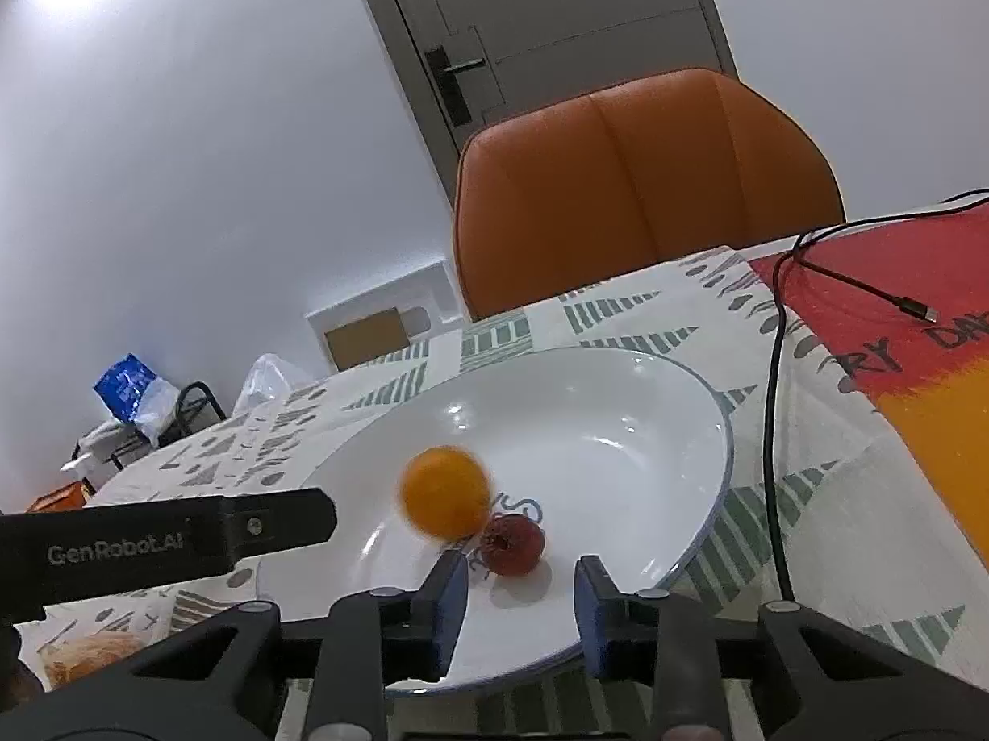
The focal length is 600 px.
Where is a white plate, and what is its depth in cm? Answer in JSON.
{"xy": [611, 445], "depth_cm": 27.4}
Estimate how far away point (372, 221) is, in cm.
163.0
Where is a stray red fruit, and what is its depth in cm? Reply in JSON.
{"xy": [512, 543], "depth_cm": 22.4}
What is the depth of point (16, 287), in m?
1.64
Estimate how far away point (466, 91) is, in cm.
145.0
